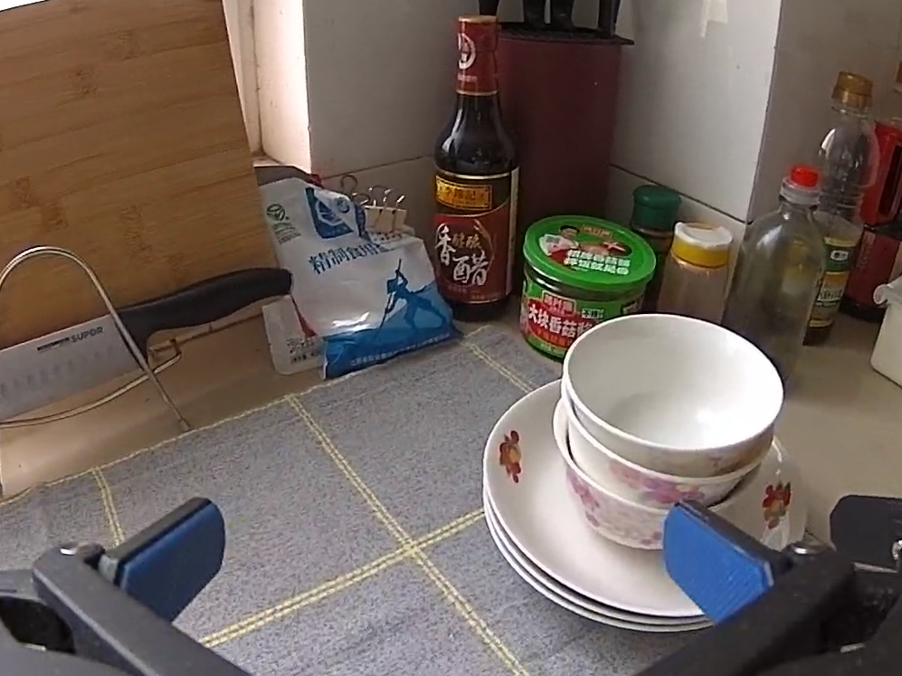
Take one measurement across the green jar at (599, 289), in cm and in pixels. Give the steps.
True size ≈ 9.4 cm
Edges: (521, 287), (645, 291)
Size in the image = √((645 - 521)² + (291 - 287)²) = 124 px
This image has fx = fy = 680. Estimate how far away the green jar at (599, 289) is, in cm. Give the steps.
Distance from the camera = focal length · true size / size in the image = 680 · 9.4 / 124 = 51.5 cm
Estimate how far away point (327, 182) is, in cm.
55.3
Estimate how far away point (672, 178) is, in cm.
54.9
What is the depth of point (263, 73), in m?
0.558
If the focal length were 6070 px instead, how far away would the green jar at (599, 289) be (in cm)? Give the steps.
Distance from the camera = focal length · true size / size in the image = 6070 · 9.4 / 124 = 460.1 cm
